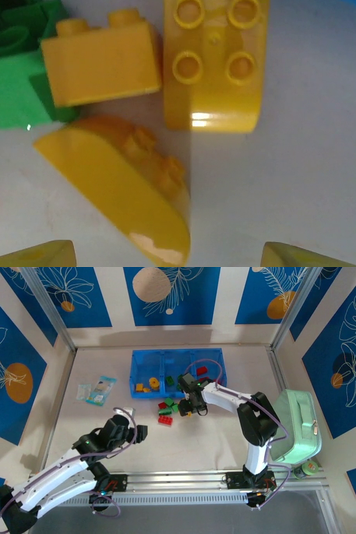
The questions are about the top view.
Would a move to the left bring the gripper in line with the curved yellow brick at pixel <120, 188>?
yes
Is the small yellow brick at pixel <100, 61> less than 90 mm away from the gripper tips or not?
yes
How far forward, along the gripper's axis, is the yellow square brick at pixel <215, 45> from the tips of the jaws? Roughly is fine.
1 in
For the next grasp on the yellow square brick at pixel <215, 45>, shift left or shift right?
right
